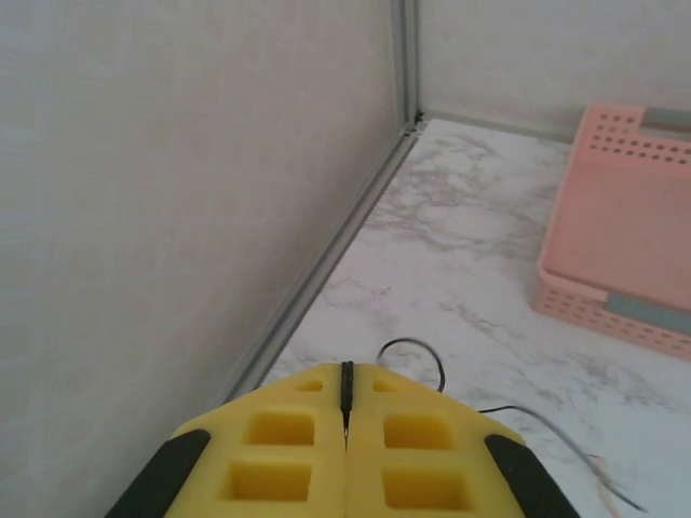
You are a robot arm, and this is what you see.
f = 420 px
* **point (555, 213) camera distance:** 44.2 centimeters.
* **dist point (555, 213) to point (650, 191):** 19.5 centimeters.
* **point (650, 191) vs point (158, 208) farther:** Point (650, 191).
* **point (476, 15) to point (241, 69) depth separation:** 19.9 centimeters.
